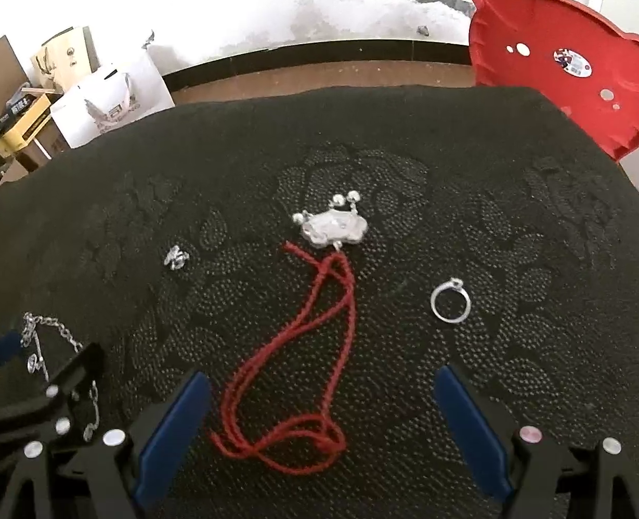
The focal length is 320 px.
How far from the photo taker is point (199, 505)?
0.10 meters

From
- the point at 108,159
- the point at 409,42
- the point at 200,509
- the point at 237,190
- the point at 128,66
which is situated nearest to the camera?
the point at 200,509

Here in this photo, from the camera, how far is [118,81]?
2.751 feet

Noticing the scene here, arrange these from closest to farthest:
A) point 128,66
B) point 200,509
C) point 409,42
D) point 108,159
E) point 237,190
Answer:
point 200,509 < point 237,190 < point 108,159 < point 128,66 < point 409,42

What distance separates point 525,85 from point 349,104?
1.215 ft

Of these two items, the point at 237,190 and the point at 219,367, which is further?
the point at 237,190

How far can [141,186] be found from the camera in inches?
8.43

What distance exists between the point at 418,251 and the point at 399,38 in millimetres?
1384

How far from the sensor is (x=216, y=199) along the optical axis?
0.19 metres

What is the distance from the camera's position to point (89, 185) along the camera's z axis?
0.23 metres

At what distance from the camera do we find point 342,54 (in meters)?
1.19

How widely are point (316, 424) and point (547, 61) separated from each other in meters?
0.52

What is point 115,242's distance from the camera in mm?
188

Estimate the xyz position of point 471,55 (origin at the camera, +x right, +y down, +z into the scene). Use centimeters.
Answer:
(26.0, -36.3, 42.6)

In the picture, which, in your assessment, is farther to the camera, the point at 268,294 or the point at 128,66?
the point at 128,66

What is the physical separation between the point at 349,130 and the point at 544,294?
0.17 m

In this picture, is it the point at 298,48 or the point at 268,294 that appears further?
the point at 298,48

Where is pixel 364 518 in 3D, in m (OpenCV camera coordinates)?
(0.018, 0.103, 0.096)

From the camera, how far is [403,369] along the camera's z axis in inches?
5.04

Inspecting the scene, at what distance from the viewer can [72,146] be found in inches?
34.98

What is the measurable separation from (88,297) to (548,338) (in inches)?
10.53

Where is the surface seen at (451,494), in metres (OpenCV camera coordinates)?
(0.054, 0.095, 0.096)
